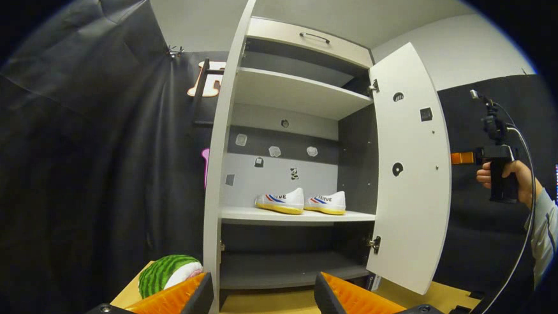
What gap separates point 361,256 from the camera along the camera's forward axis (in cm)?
55.6

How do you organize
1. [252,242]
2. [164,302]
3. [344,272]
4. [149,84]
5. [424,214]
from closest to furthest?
[164,302] < [424,214] < [344,272] < [252,242] < [149,84]

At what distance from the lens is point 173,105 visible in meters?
0.962

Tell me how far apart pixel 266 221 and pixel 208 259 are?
548mm

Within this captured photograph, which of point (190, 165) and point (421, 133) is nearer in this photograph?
point (421, 133)

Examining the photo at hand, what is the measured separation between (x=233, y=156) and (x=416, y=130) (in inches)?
24.83

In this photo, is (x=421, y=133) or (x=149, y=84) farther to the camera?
(x=149, y=84)

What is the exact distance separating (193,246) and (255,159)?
0.594 m

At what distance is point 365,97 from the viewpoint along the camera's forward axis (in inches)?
25.70

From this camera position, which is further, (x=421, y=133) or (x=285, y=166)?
(x=285, y=166)

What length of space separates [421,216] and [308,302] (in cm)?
43.6

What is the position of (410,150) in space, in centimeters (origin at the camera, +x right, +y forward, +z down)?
(35.1, 46.6, -3.4)

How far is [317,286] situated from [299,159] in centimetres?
71.7

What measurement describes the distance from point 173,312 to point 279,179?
2.401ft

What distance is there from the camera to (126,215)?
667 millimetres

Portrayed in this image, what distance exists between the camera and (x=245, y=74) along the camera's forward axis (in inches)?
22.82

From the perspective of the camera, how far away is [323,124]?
2.917ft

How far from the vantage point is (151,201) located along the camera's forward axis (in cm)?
83.4

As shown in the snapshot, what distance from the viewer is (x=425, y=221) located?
0.366 metres

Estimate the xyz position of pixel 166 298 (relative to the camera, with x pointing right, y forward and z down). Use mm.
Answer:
(-67, 78, 92)

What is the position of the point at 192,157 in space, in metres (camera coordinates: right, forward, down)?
(-0.416, 0.929, -0.008)

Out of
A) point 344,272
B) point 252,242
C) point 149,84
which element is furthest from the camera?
point 149,84

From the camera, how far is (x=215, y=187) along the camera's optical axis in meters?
0.209
